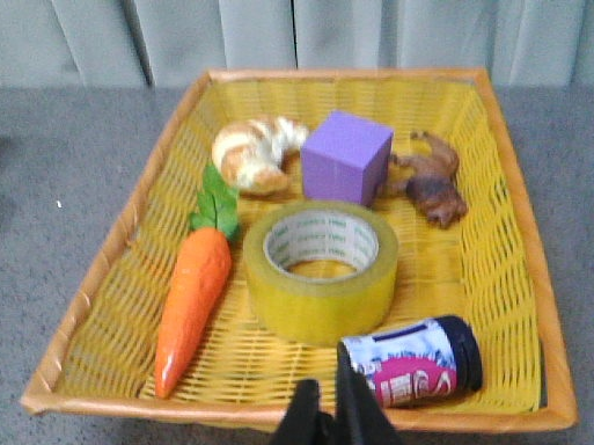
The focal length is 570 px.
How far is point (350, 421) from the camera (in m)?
0.093
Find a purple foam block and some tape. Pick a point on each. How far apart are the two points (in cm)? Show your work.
Purple foam block: pixel (344, 155), depth ≈ 46.3 cm
Tape: pixel (316, 312), depth ≈ 37.2 cm
Offset across the image ≈ 12.1 cm
Depth offset = 46.3 - 37.2 = 9.1 cm
Distance = √(offset across the image² + depth offset²) = √(12.1² + 9.1²) = 15.1 cm
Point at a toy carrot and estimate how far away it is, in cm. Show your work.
Position in the image: (203, 265)
Opposite edges: (172, 277), (222, 292)
Apparent span = √((222 - 172)² + (292 - 277)²) = 52 px
True span ≈ 3.7 cm
Depth = focal length × true span / apparent span = 570 × 3.7 / 52 = 40.6 cm
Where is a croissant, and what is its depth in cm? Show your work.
Position in the image: (249, 150)
Opposite edges: (217, 137), (282, 161)
Apparent span = √((282 - 217)² + (161 - 137)²) = 69 px
True span ≈ 6.1 cm
Depth = focal length × true span / apparent span = 570 × 6.1 / 69 = 50.4 cm
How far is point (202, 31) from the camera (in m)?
0.696
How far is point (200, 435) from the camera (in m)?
0.358
